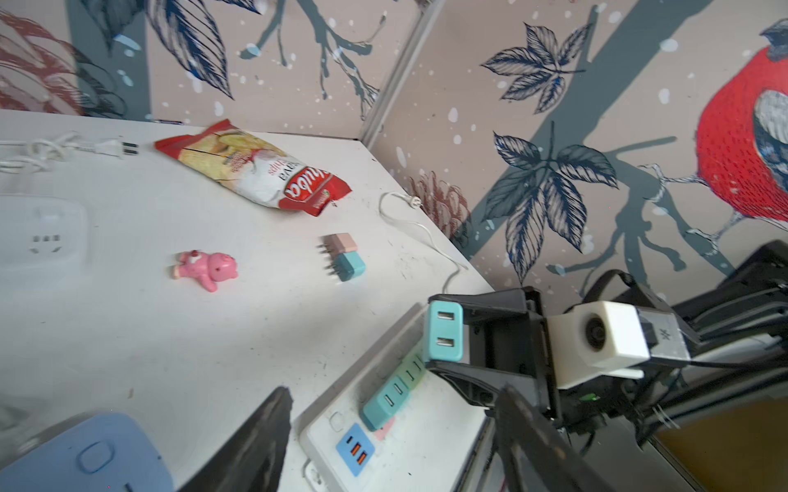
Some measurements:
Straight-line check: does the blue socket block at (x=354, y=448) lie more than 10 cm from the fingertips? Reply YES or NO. YES.
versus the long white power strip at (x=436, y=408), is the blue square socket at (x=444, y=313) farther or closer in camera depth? Closer.
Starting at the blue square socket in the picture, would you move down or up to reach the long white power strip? Down.
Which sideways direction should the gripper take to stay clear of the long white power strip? Left.
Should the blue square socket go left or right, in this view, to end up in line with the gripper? Left.
